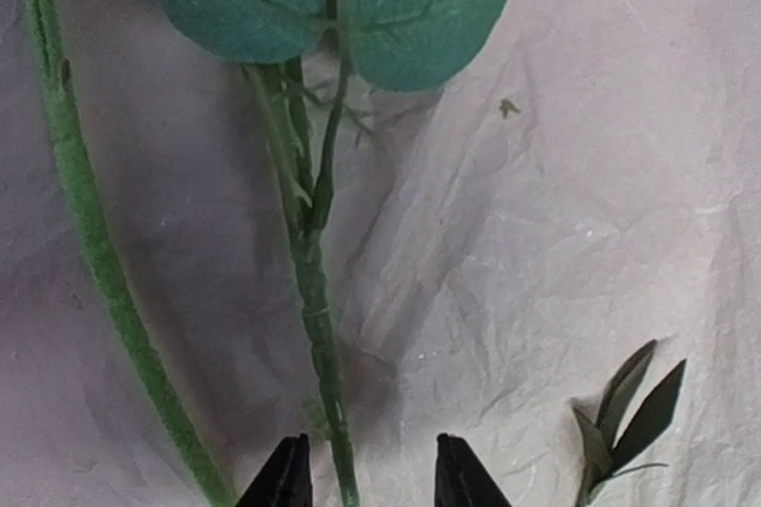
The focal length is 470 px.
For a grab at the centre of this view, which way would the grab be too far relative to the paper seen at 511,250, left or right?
left
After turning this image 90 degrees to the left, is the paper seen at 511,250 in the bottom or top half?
top
